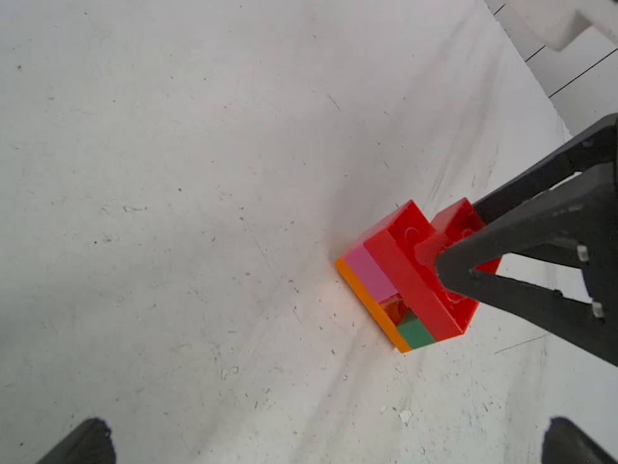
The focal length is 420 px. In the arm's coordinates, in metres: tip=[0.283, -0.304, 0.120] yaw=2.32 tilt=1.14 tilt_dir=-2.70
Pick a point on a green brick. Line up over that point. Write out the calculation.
Green brick: at (414, 333)
Where the gripper would land: (182, 462)
Offset right in the image ≈ 0.108 m
Offset up in the image ≈ 0.058 m
Image right, in the arm's axes = (cos(yaw), sin(yaw)) = (cos(2.32), sin(2.32)) = (-0.681, 0.732)
Image up, in the arm's axes = (-sin(yaw), cos(yaw)) = (-0.732, -0.681)
Move = offset right × image right + offset up × image up = 0.108 × (-0.681, 0.732) + 0.058 × (-0.732, -0.681) = (-0.116, 0.040) m
Goal = tip + move = (0.283, -0.304) + (-0.116, 0.040) = (0.167, -0.264) m
Distance to move = √((-0.116)² + 0.040²) = 0.123 m
Lined up before the move (within 0.02 m)? 0.123 ≥ 0.02, so no
